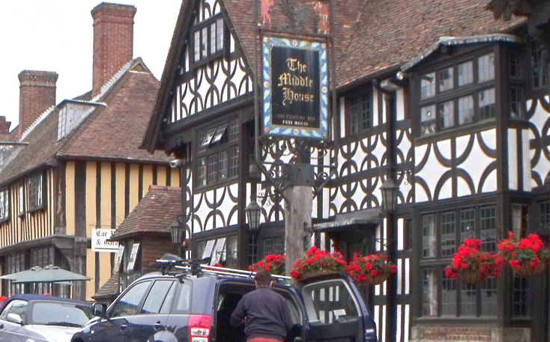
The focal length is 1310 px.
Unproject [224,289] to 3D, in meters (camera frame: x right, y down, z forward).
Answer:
(-0.58, 1.36, 15.03)

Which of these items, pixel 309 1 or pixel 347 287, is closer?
pixel 347 287

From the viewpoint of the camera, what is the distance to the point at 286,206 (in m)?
19.3

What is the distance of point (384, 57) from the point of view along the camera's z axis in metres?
22.9

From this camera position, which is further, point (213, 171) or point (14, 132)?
point (14, 132)

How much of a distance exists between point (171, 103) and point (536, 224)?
13111mm

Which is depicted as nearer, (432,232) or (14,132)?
(432,232)

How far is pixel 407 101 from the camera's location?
2222cm

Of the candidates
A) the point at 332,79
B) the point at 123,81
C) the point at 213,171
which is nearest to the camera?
the point at 332,79

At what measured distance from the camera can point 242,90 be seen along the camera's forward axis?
26.7 meters

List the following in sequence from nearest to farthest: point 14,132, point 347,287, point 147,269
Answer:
point 347,287, point 147,269, point 14,132

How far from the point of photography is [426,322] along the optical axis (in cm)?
2119

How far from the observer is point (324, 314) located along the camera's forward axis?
15.0 m

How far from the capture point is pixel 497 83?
19.7 m

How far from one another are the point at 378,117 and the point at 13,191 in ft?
83.8

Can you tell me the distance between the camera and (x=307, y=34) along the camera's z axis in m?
20.8

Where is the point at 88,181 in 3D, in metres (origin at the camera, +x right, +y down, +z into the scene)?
(-5.74, 0.33, 40.11)

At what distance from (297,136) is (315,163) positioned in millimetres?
4680

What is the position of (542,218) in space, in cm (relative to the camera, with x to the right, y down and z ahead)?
(394, 70, 1957)

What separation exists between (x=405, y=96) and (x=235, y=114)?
5.73 m

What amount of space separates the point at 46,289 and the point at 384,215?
22.2 m

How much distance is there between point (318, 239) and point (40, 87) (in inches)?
1220

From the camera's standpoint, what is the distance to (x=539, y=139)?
64.0ft
